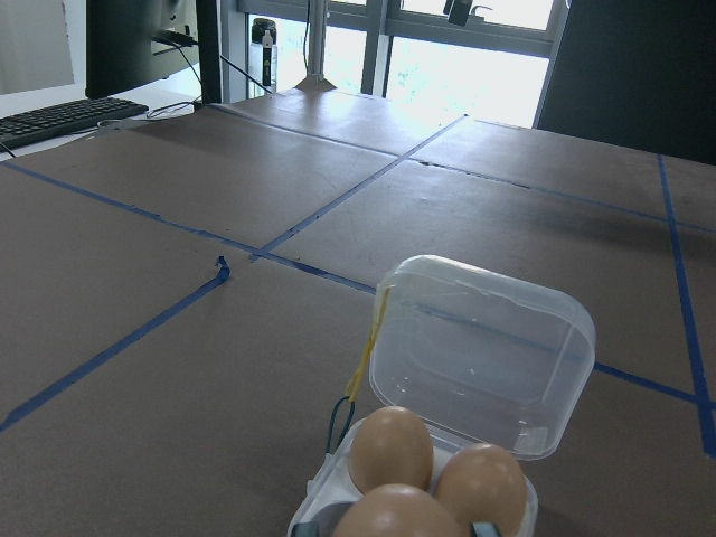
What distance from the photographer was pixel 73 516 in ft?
0.869

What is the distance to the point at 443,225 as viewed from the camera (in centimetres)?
62.8

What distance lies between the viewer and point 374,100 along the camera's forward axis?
47.42 inches

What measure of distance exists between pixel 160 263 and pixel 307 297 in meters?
0.145

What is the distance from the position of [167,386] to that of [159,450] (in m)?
0.055

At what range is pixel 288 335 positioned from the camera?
0.413 metres

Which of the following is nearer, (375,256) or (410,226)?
(375,256)

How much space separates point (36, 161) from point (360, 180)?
427 millimetres

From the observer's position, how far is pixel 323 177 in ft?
2.397

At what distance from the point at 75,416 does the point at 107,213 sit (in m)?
0.307

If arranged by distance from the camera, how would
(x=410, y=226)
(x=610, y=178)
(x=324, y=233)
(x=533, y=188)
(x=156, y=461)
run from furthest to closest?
(x=610, y=178)
(x=533, y=188)
(x=410, y=226)
(x=324, y=233)
(x=156, y=461)

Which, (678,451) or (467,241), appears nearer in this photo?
(678,451)

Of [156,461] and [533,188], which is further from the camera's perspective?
[533,188]

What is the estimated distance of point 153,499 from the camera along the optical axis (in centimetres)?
27.8

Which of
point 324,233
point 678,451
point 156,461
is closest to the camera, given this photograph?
point 156,461

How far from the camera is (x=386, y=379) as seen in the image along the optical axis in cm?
28.9

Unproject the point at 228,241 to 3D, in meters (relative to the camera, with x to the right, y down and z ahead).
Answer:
(-0.134, -0.032, 0.539)

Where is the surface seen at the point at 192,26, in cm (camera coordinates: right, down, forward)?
(-34.1, -50.5, 107.0)

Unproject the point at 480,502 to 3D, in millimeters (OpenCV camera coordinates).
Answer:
(55, 105, 235)

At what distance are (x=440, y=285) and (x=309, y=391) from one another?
0.520 feet

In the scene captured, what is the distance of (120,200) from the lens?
600 millimetres

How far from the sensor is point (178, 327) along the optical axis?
40.8 cm

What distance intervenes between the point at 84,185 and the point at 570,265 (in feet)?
1.880
